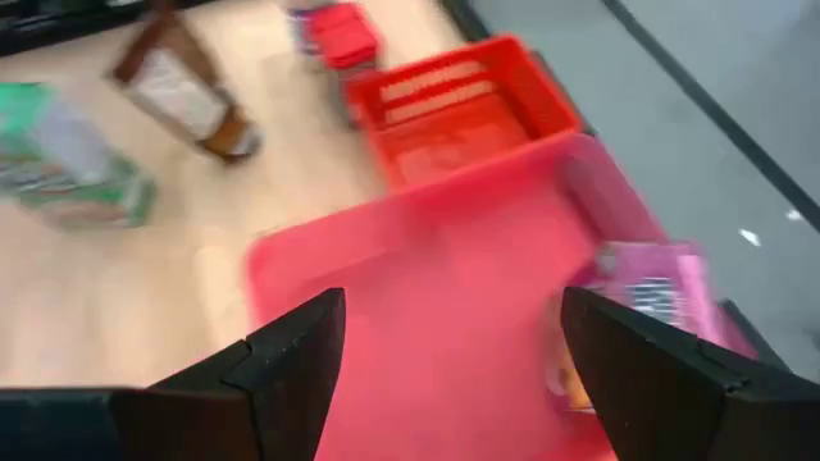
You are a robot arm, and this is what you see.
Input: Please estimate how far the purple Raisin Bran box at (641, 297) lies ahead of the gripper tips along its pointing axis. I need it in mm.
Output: It's 63 mm.
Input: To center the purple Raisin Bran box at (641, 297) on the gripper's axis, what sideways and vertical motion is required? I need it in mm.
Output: Shift 89 mm right and 33 mm down.
